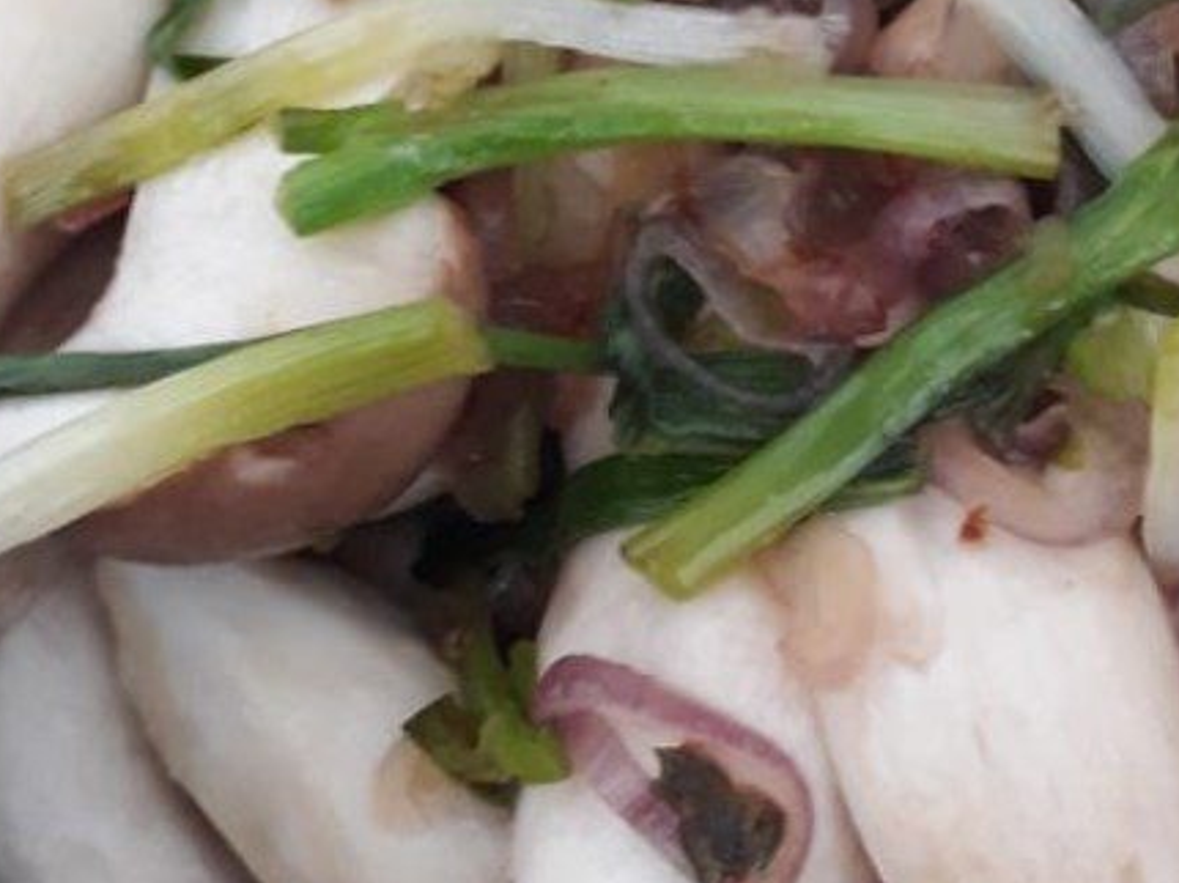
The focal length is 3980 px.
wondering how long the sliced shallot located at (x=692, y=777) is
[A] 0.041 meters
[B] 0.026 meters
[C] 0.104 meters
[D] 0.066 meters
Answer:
[B]
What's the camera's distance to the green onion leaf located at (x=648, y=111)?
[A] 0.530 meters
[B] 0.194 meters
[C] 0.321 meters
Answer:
[C]
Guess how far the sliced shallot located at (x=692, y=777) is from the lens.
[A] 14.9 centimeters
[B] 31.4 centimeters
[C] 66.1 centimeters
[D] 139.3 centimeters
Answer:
[B]
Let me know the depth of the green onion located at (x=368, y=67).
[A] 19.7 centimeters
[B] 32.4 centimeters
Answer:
[B]
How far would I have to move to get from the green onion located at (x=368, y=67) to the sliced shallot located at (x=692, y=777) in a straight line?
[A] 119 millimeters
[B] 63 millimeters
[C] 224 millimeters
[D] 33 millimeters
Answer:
[B]
